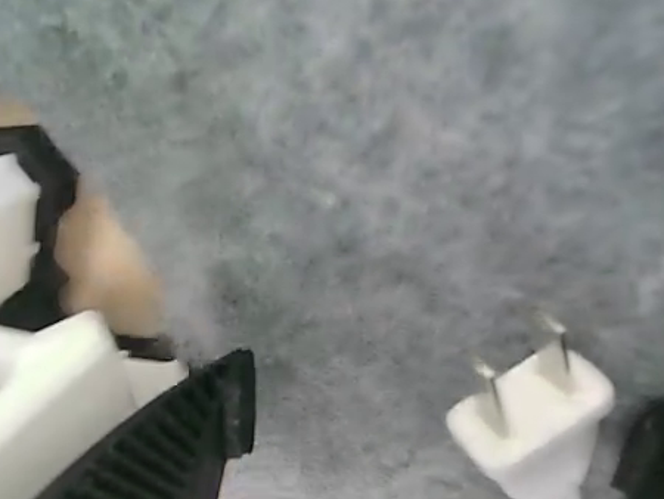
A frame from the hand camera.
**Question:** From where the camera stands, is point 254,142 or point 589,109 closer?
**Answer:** point 589,109

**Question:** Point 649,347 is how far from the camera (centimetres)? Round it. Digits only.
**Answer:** 11

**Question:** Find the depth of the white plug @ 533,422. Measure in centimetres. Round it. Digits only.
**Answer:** 11

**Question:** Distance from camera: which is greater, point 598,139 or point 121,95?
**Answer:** point 121,95

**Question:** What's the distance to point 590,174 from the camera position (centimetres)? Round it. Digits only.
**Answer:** 10

